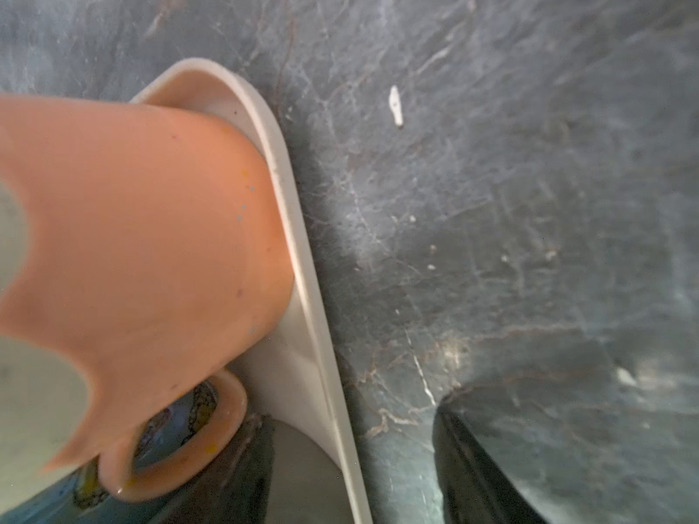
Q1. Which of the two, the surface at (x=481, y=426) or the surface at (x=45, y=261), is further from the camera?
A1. the surface at (x=481, y=426)

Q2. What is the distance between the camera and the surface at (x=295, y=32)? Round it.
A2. 0.08 m

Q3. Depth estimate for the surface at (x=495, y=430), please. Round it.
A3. 0.09 m

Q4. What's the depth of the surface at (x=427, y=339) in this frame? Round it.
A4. 0.09 m

